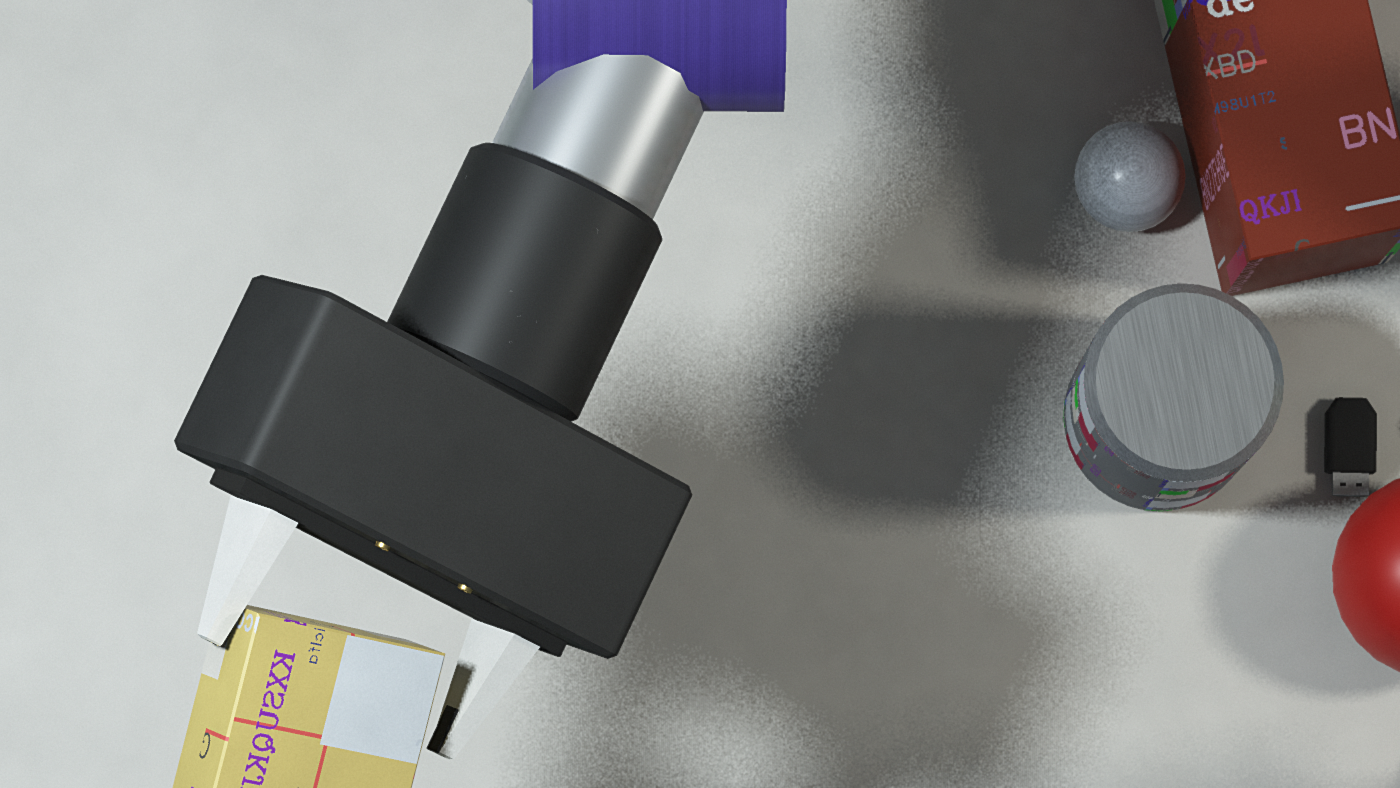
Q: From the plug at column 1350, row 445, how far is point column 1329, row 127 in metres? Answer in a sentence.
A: That's roughly 0.14 metres.
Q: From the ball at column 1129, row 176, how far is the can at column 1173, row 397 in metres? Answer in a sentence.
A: That's roughly 0.12 metres.
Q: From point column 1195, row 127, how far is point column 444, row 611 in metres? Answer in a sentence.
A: That's roughly 0.35 metres.
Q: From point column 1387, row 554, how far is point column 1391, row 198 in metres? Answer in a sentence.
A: That's roughly 0.13 metres.
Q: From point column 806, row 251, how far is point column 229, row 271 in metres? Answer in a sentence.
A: That's roughly 0.23 metres.
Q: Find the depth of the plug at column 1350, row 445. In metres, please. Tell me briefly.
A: 2.07 metres from the camera.
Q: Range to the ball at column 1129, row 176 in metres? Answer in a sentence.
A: I'd estimate 2.05 metres.
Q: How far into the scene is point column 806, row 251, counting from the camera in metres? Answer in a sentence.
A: Point column 806, row 251 sits about 2.09 metres away.
